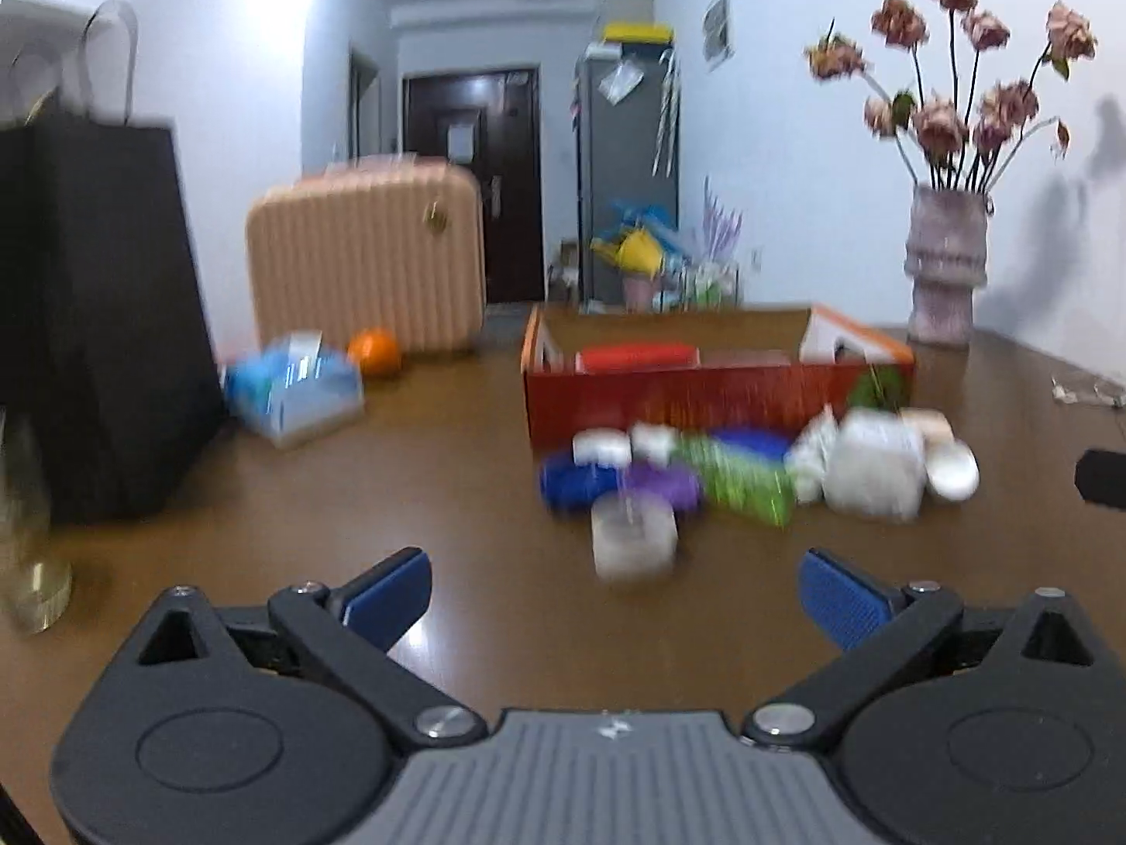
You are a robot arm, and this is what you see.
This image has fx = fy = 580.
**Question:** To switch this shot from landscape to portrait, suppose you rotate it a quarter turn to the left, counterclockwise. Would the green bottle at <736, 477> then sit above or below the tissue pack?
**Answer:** above

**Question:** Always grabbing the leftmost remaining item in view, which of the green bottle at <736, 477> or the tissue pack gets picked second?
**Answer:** the green bottle

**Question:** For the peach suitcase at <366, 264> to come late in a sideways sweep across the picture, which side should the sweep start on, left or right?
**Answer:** right

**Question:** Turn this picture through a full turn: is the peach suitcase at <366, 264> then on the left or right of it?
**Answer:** left

